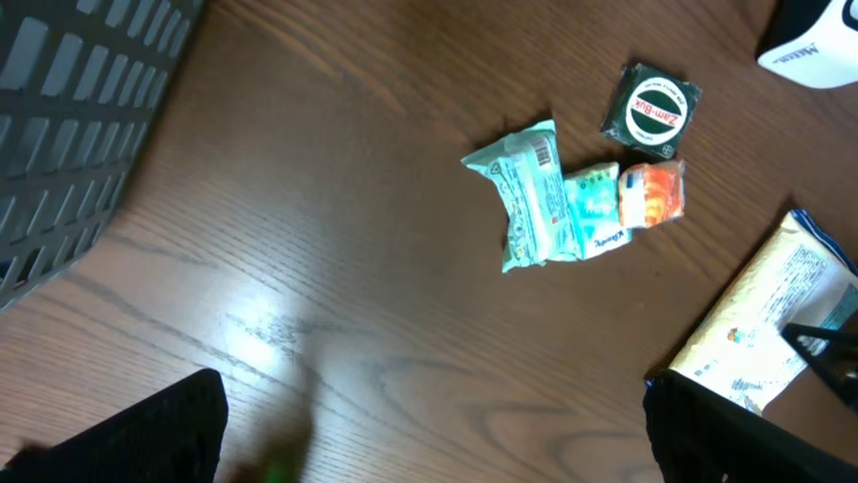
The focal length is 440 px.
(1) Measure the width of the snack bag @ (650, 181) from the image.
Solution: Close to 5.5 centimeters.
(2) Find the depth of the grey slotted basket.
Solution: The camera is 20.0 centimeters from the grey slotted basket.
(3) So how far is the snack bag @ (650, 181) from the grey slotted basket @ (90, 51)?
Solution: Looks like 37.5 centimeters.
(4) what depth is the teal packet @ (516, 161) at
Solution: Estimated at 34.5 centimeters.
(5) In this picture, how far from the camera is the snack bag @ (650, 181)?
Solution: It's 35.6 centimeters away.
